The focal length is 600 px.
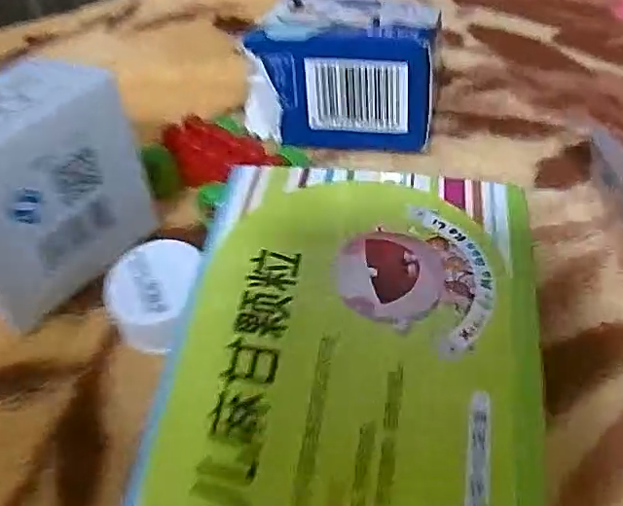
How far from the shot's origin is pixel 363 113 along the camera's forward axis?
0.226m

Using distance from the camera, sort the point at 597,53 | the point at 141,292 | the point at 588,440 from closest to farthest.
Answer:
the point at 588,440 → the point at 141,292 → the point at 597,53

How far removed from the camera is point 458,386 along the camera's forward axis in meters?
0.119

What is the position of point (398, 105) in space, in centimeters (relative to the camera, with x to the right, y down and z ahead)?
(3.2, -5.7, 22.0)

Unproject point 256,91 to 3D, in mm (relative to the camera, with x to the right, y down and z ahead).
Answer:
(-22, -66, 237)

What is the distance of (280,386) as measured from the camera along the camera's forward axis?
0.398ft

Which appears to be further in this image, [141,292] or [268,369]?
[141,292]

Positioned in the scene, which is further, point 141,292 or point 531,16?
point 531,16

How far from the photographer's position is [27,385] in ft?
0.525

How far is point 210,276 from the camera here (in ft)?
0.475

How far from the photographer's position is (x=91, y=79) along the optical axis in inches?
6.42

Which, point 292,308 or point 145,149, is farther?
point 145,149

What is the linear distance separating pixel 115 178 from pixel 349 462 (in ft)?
0.381

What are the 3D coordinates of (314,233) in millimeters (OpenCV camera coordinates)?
(1, -5, 152)

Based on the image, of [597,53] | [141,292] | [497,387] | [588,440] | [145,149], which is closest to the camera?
[497,387]

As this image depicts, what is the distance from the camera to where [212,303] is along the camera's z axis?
0.455 feet

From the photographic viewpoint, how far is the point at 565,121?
257 millimetres

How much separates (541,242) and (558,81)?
0.138 m

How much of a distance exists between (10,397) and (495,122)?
8.61 inches

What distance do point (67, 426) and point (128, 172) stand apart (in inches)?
3.12

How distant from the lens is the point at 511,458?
108 millimetres

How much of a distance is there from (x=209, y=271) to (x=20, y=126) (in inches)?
2.68

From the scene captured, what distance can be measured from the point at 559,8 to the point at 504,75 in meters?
0.130
